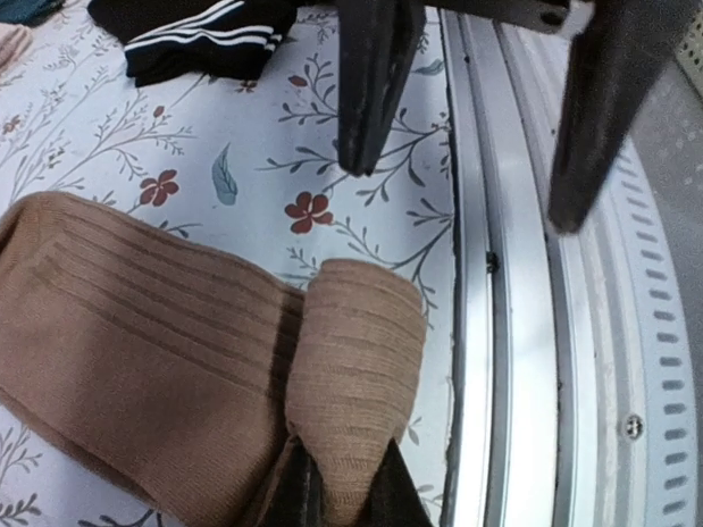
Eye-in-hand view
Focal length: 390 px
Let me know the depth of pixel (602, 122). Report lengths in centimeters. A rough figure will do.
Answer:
Depth: 7 centimeters.
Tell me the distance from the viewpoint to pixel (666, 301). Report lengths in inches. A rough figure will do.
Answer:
Approximately 6 inches.
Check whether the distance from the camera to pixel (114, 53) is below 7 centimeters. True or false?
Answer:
false
